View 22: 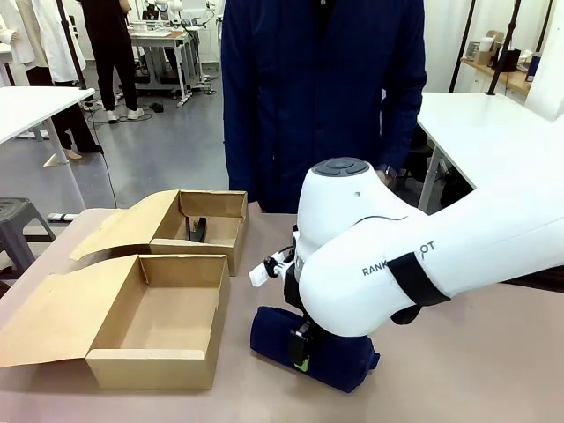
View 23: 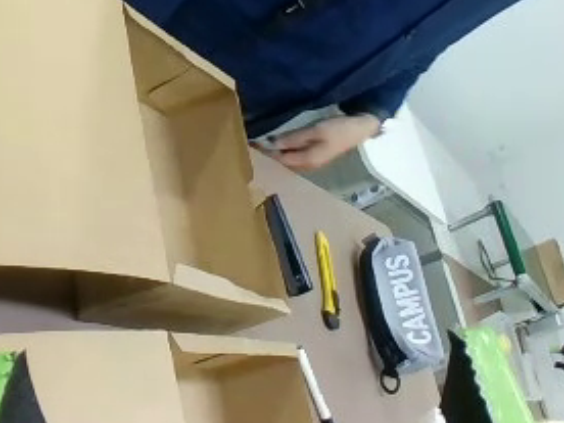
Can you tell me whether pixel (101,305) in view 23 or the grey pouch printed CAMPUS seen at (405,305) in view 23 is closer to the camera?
pixel (101,305) in view 23
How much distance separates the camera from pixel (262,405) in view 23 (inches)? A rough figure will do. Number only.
25
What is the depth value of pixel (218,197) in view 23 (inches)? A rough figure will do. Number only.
27
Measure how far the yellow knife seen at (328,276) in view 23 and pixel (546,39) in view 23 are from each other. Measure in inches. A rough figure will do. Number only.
105
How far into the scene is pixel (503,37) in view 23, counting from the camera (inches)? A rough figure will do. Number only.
125
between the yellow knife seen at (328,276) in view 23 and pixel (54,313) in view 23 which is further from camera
yellow knife seen at (328,276) in view 23
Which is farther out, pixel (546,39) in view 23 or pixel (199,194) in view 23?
pixel (546,39) in view 23
